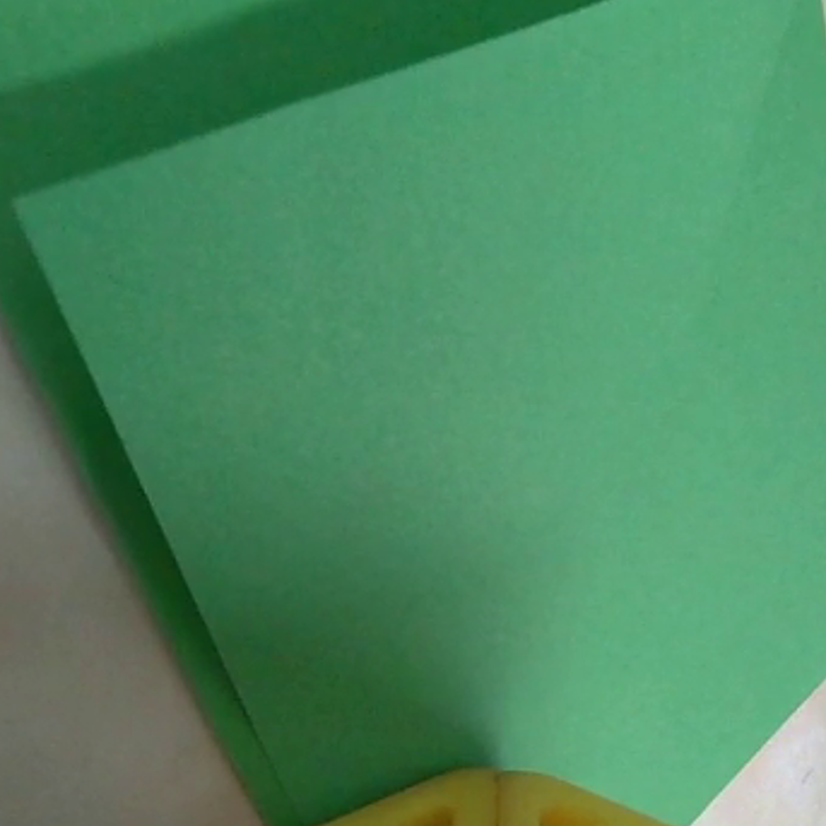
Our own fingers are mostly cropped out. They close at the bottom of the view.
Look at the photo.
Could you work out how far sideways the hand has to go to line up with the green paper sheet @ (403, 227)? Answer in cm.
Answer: 0.8 centimetres left.
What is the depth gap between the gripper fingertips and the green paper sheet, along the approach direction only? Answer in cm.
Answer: Approximately 1.0 centimetres.
